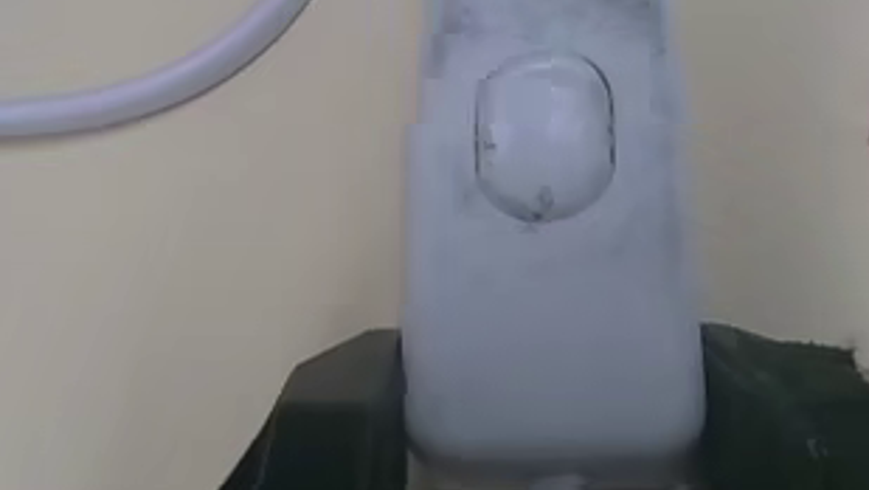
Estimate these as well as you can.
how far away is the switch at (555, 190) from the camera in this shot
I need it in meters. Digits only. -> 0.100
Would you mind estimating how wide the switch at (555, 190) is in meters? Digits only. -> 0.013
